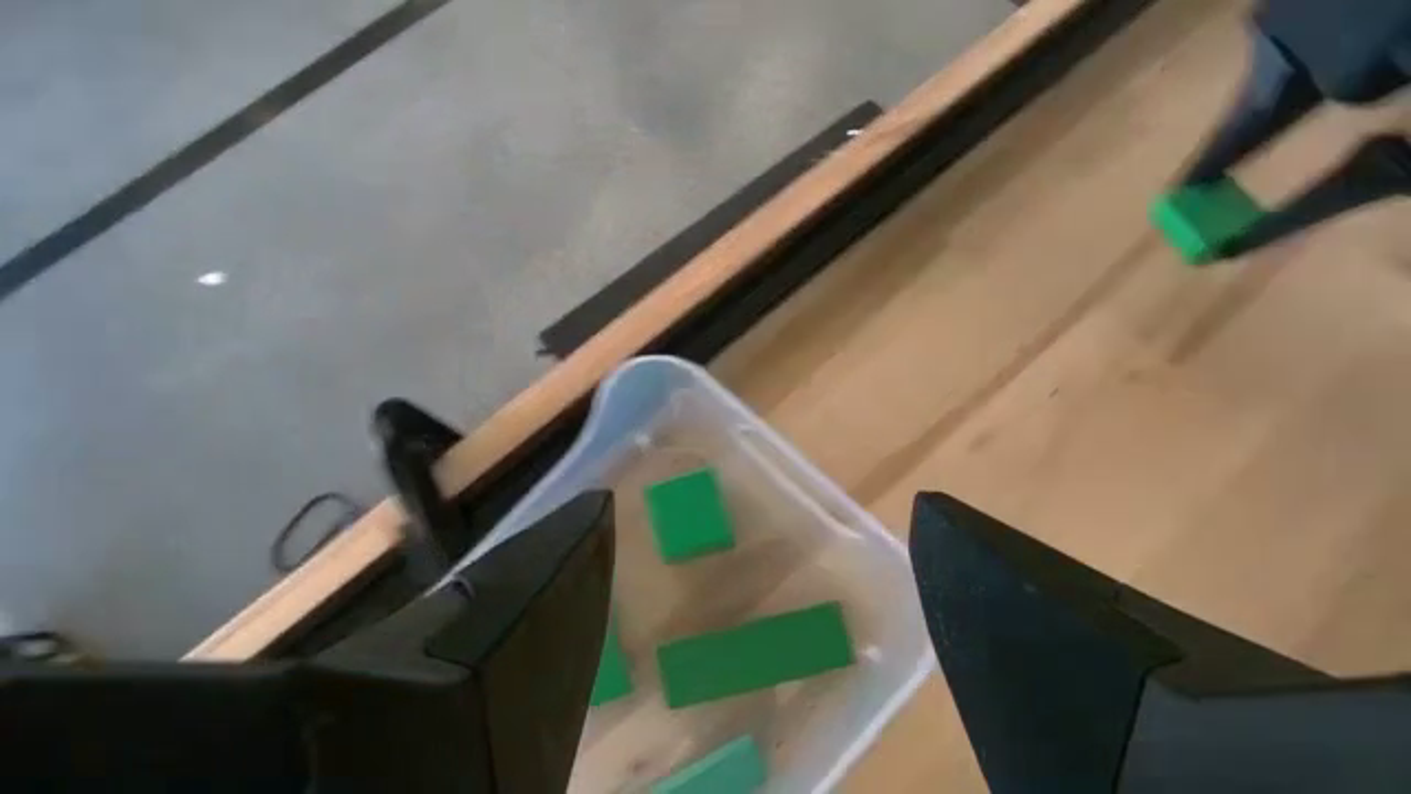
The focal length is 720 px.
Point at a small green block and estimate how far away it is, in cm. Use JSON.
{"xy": [1202, 212], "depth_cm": 30.5}
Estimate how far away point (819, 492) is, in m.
0.312
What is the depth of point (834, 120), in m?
1.302
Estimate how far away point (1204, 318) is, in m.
0.324
